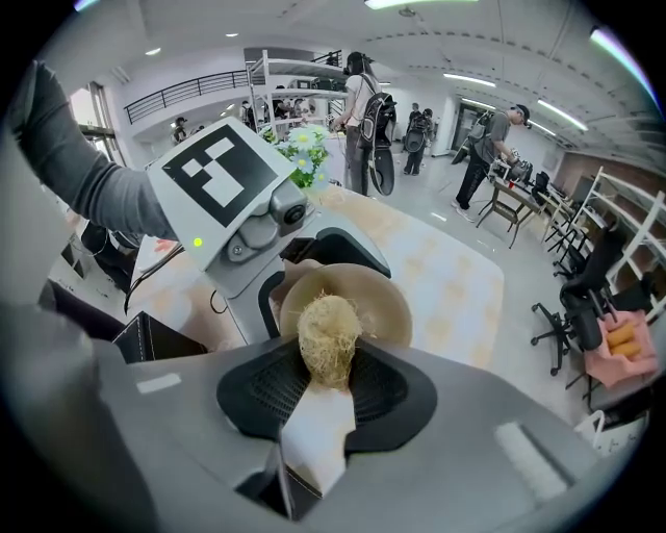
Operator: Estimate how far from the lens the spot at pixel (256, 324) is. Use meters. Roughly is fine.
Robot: Approx. 0.11 meters
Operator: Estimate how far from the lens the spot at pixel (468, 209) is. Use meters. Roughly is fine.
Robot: Approx. 1.93 meters
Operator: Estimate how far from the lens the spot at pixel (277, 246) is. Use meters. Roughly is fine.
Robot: Approx. 0.12 meters
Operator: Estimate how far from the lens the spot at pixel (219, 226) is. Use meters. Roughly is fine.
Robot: Approx. 0.09 meters
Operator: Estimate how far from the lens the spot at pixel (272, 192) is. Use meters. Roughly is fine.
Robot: Approx. 0.10 meters
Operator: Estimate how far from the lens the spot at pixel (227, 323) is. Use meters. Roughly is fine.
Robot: Approx. 0.17 meters
